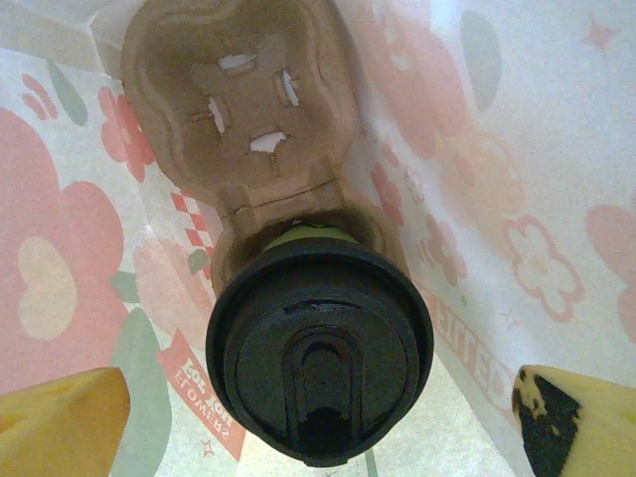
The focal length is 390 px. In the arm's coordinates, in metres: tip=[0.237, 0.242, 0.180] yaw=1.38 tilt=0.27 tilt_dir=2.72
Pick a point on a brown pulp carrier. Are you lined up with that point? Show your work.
Brown pulp carrier: at (243, 129)
Spot straight below the gripper: (311, 318)
Error right in the image ≈ -0.034 m
Error up in the image ≈ 0.073 m
Image right, in the arm's axes = (cos(yaw), sin(yaw)) = (cos(1.38), sin(1.38)) = (0.190, 0.982)
Image up, in the arm's axes = (-sin(yaw), cos(yaw)) = (-0.982, 0.190)
Move = error right * image right + error up * image up = -0.034 * (0.190, 0.982) + 0.073 * (-0.982, 0.190) = (-0.078, -0.020) m
New position = tip + move = (0.237, 0.242) + (-0.078, -0.020) = (0.159, 0.222) m
Length of the move = sqrt((-0.078)^2 + (-0.020)^2) = 0.081 m
Lined up (within 0.02 m)? 0.081 >= 0.02, so no
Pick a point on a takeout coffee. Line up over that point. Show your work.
Takeout coffee: at (319, 352)
Spot straight below the gripper: (311, 318)
Error right in the image ≈ 0.002 m
Error up in the image ≈ -0.013 m
Image right, in the arm's axes = (cos(yaw), sin(yaw)) = (cos(1.38), sin(1.38)) = (0.190, 0.982)
Image up, in the arm's axes = (-sin(yaw), cos(yaw)) = (-0.982, 0.190)
Move = error right * image right + error up * image up = 0.002 * (0.190, 0.982) + (-0.013) * (-0.982, 0.190) = (0.013, -0.001) m
New position = tip + move = (0.237, 0.242) + (0.013, -0.001) = (0.250, 0.241) m
Length of the move = sqrt(0.013^2 + (-0.001)^2) = 0.013 m
Already lined up (within 0.02 m)? 0.013 < 0.02, so yes
